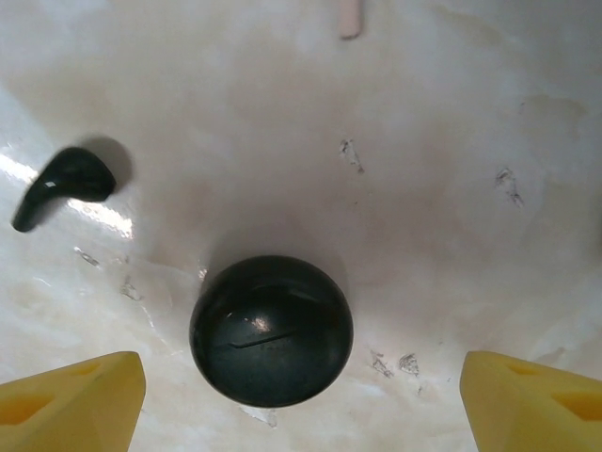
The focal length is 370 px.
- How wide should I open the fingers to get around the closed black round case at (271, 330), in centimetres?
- 4.8 centimetres
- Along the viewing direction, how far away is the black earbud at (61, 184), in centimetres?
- 9.4 centimetres
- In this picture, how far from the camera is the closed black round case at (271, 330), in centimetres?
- 10.8 centimetres
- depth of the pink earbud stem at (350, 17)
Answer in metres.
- 0.096 metres
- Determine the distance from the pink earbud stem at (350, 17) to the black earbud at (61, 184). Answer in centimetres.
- 8.6 centimetres
